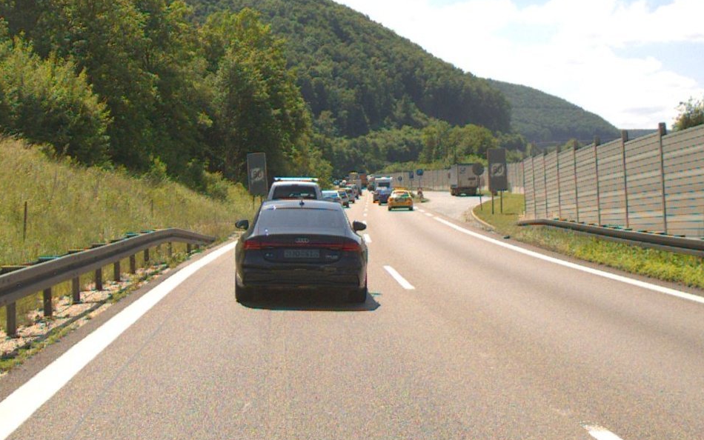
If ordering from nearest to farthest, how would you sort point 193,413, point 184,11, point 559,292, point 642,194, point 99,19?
point 193,413 → point 559,292 → point 642,194 → point 99,19 → point 184,11

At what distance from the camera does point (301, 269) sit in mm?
15834

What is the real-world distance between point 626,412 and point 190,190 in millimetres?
61562

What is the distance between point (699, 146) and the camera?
91.9 ft

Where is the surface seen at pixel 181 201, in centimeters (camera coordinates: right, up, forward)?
(-836, 87, 5834)

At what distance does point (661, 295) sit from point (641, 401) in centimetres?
992

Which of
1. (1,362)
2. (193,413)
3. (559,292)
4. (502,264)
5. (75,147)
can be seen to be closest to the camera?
(193,413)

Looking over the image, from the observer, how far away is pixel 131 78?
63.5 m

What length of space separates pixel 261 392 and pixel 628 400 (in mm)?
2820

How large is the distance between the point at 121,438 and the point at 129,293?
1074cm

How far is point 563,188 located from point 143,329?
34.0 metres

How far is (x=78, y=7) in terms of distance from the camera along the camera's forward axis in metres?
66.7

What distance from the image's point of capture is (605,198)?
3796 cm

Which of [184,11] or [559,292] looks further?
[184,11]

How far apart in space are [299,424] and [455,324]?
6.67 m

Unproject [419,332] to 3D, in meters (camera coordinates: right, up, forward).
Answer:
(0.75, -1.20, 13.50)

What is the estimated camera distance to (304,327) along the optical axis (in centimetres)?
1379

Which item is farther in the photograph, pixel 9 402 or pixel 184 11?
pixel 184 11

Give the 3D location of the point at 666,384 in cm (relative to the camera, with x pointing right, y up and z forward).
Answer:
(263, -131, 1028)

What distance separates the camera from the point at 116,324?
45.4ft

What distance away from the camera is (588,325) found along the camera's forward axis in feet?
47.9

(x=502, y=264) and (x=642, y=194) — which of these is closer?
(x=502, y=264)

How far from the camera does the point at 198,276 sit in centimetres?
2165
